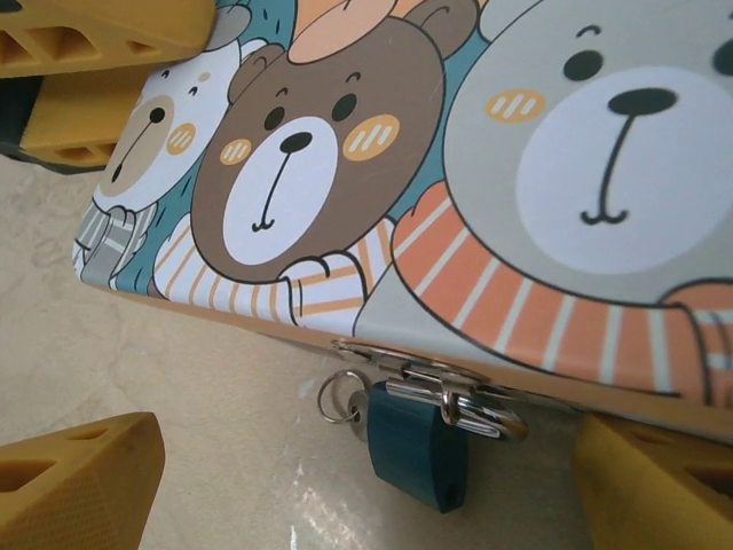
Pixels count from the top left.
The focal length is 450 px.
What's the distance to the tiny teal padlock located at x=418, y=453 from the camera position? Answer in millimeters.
89 millimeters
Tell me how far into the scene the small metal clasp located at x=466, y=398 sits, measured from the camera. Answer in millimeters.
84 millimeters
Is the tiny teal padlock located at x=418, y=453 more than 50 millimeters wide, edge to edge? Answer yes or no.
no
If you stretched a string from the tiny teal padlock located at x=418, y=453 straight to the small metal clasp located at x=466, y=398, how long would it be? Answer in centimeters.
1.6 centimeters
